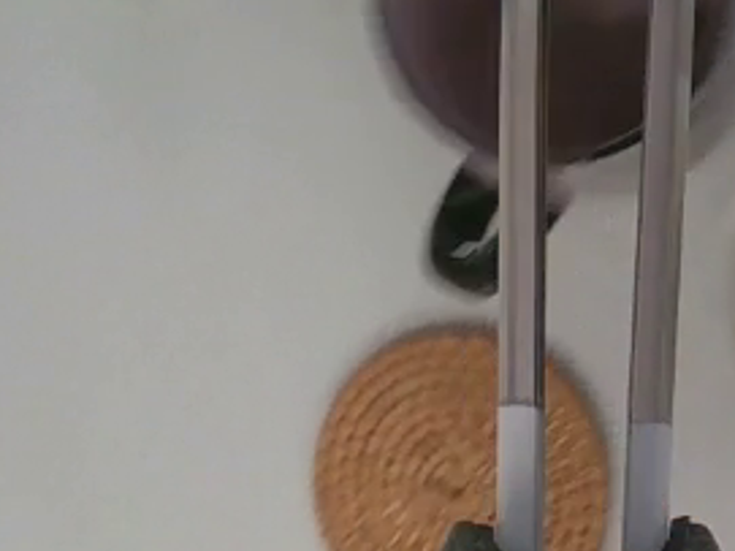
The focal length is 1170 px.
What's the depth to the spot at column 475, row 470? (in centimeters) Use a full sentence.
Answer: Looking through the camera, the spot at column 475, row 470 is about 36.3 cm away.
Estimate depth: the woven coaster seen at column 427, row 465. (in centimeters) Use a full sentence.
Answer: The woven coaster seen at column 427, row 465 lies at roughly 36.9 cm from the camera.
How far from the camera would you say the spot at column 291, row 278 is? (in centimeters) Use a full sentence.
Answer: From the lens, the spot at column 291, row 278 is about 39.5 cm away.
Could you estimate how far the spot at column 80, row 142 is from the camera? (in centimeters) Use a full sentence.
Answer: Along the camera's viewing axis, the spot at column 80, row 142 is 42.6 cm out.
